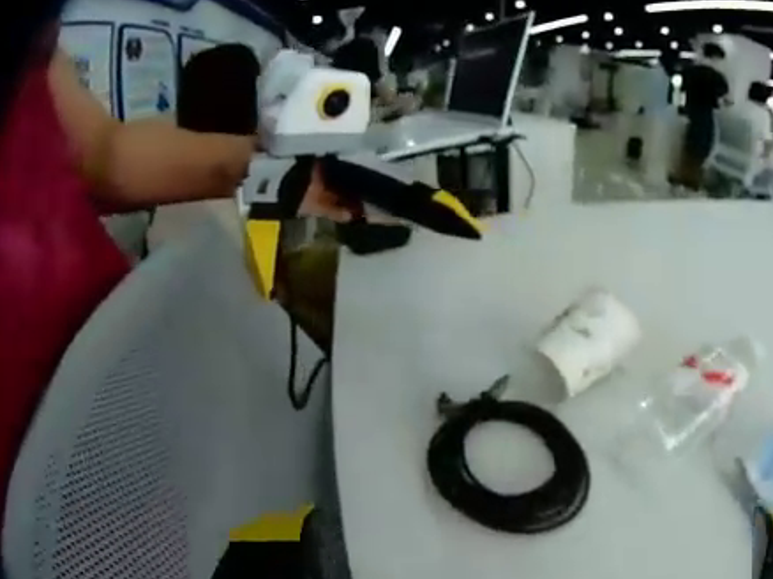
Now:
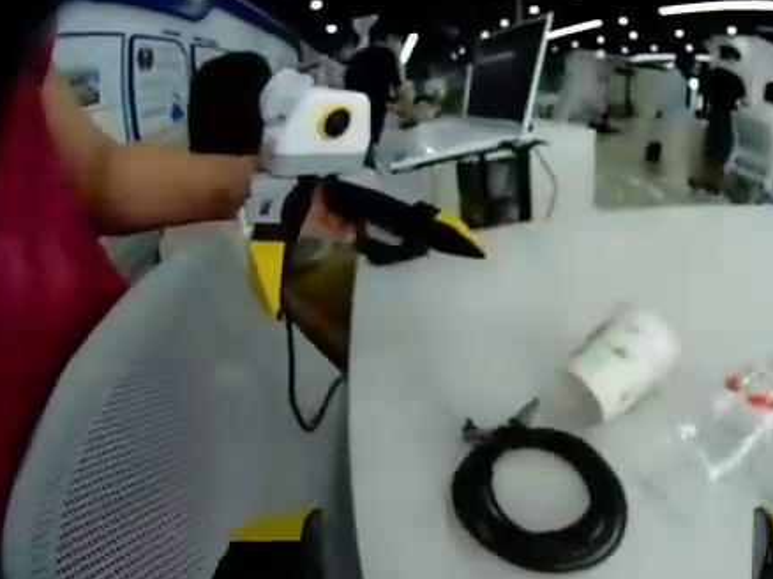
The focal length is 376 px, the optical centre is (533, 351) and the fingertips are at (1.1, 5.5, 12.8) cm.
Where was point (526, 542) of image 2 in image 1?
[497, 505]
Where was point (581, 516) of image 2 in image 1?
[547, 480]
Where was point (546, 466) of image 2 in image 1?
[515, 437]
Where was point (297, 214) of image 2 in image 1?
[295, 193]
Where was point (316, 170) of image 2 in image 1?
[314, 149]
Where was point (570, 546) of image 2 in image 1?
[537, 507]
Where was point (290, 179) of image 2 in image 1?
[288, 158]
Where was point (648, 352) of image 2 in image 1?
[610, 332]
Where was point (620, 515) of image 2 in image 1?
[583, 481]
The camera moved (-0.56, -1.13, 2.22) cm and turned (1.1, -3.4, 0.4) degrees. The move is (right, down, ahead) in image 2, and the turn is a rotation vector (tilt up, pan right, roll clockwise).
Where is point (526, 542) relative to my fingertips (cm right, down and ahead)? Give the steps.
In image 1: (497, 505)
Lens distortion: too large to triangulate
Depth by eye ≈ 20.0 cm
Right of the camera ≈ -0.4 cm
Down from the camera ≈ 11.2 cm
From the fingertips = (right, down, depth) - fingertips = (-0.4, 11.2, 20.0) - (1.1, 5.5, 12.8) = (-1.5, 5.7, 7.2) cm
Between the fingers? no
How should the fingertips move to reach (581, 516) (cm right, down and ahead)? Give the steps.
In image 1: (547, 480)
Lens distortion: too large to triangulate
Depth by eye ≈ 21.5 cm
Right of the camera ≈ 2.9 cm
Down from the camera ≈ 10.2 cm
From the fingertips = (right, down, depth) - fingertips = (2.9, 10.2, 21.5) - (1.1, 5.5, 12.8) = (1.8, 4.7, 8.7) cm
Between the fingers? no
